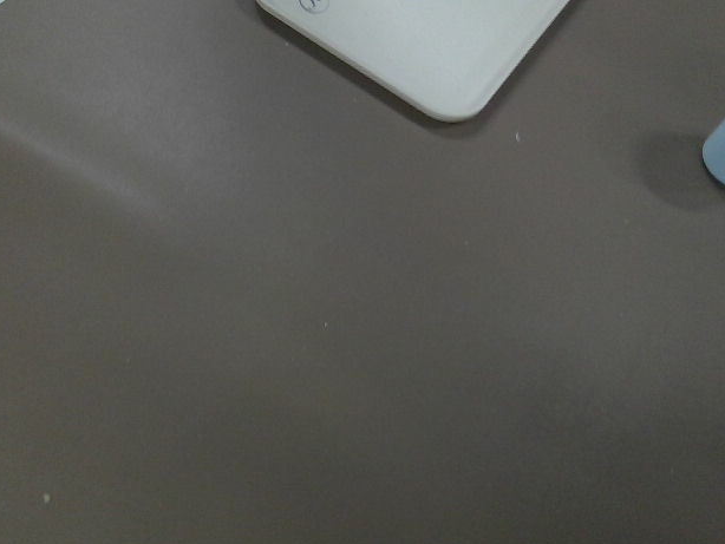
Question: Between point (67, 467) and point (139, 382), what's the distance? Measure in mm.
Answer: 55 millimeters

Question: Looking at this photo, what's the depth of point (67, 467)? Measure in mm.
Answer: 292 millimeters

Question: Between point (562, 384) and point (469, 110), which is at greater depth?
Answer: point (469, 110)

Question: What's the depth to point (308, 282)? Measure in mm.
Answer: 358 millimeters

